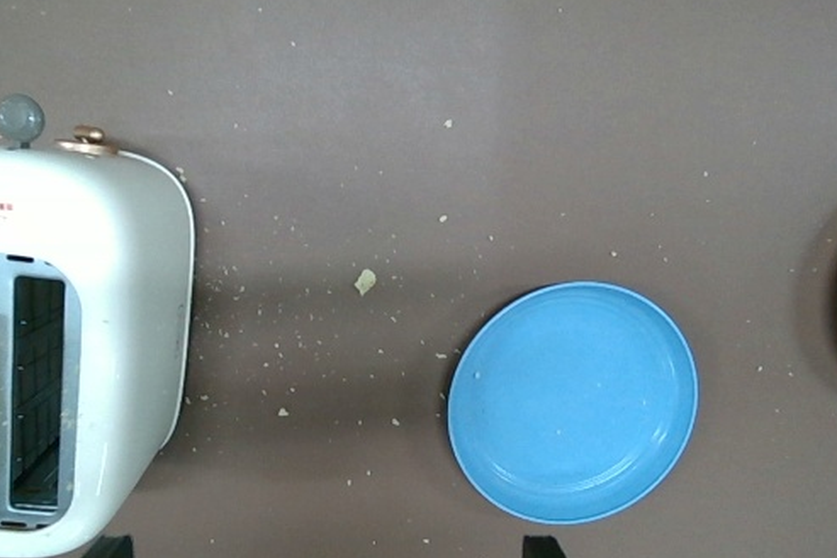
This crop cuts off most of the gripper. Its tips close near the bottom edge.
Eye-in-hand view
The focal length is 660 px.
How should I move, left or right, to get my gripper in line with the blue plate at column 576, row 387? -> Right
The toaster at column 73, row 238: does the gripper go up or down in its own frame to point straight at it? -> Up
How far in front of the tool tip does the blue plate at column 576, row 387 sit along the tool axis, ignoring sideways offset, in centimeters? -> 36.4cm
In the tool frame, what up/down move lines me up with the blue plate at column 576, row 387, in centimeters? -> 3.9cm down
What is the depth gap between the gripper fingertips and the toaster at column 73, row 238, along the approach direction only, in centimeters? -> 16.8cm
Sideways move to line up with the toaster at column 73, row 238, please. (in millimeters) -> 137mm to the left
